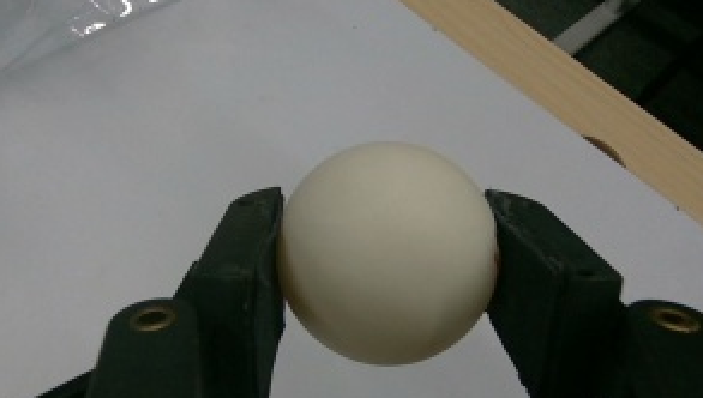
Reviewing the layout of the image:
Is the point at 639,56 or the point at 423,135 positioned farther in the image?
the point at 639,56

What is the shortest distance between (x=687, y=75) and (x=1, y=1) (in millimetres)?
1620

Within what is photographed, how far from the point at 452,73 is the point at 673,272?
7.09 inches

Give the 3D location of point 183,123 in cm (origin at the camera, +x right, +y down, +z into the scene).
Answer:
(-9.5, -4.3, 29.2)

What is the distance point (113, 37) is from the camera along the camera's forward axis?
12.35 inches

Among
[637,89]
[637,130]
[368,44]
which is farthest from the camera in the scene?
[637,89]

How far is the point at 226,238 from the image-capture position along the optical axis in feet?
0.270

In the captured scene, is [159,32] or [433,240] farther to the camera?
[159,32]

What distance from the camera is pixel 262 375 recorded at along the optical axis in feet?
0.251

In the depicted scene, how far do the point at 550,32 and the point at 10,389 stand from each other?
1487 millimetres

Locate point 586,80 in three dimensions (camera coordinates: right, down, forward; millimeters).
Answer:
(183, -93, 409)

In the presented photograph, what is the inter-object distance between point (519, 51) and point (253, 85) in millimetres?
218

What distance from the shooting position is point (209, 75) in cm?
31.3

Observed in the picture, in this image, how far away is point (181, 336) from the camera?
64 millimetres

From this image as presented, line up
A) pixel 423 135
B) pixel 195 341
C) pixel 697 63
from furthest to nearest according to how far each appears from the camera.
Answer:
pixel 697 63
pixel 423 135
pixel 195 341

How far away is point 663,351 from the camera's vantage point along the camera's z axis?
6.2 centimetres

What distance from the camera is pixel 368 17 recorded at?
0.367 metres

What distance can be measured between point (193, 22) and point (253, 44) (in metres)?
0.041

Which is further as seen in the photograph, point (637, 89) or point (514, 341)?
point (637, 89)

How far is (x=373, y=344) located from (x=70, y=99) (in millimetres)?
270

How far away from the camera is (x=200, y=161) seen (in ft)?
0.922

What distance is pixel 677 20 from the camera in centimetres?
154.5

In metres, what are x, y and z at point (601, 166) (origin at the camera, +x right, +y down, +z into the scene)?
(0.157, -0.021, 0.333)
